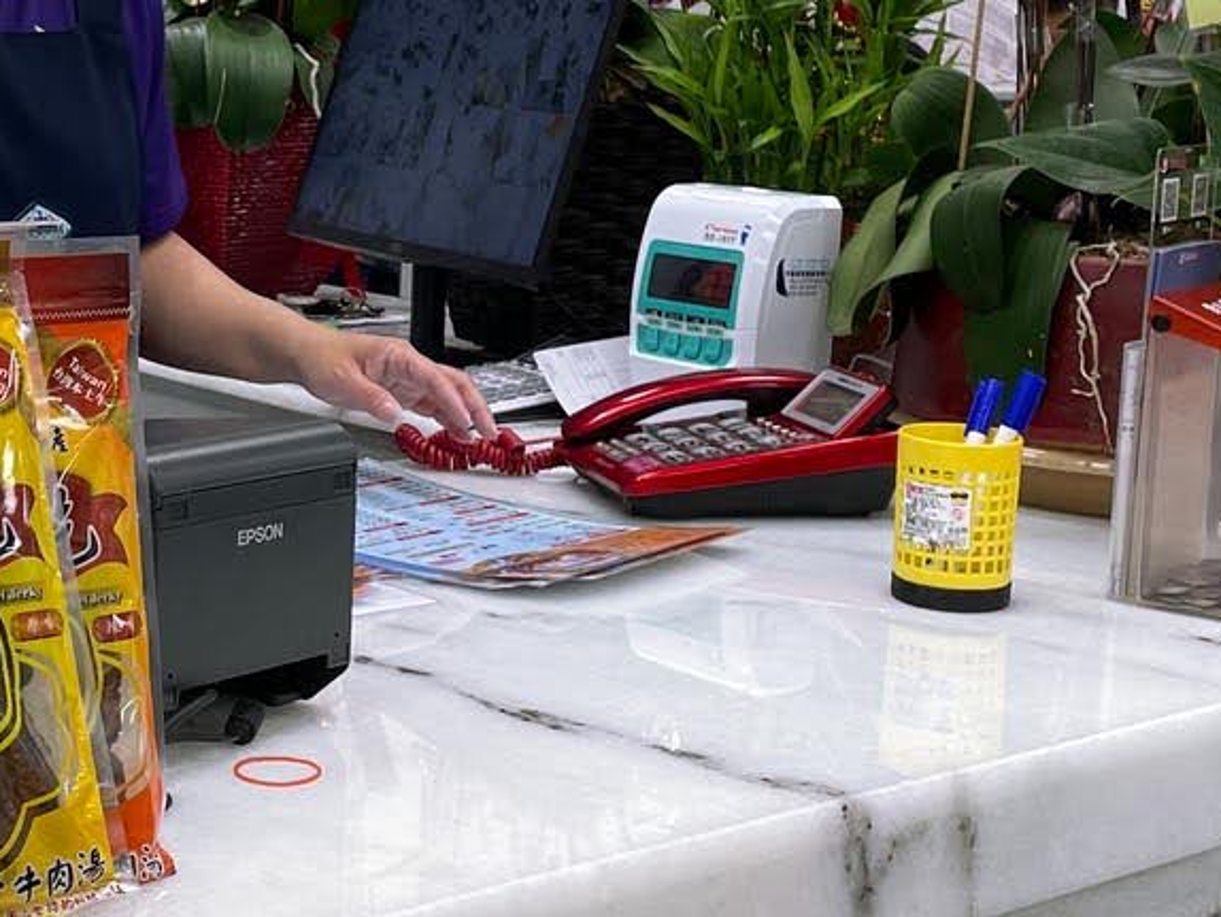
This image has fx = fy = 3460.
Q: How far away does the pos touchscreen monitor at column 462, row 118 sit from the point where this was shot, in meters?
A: 2.40
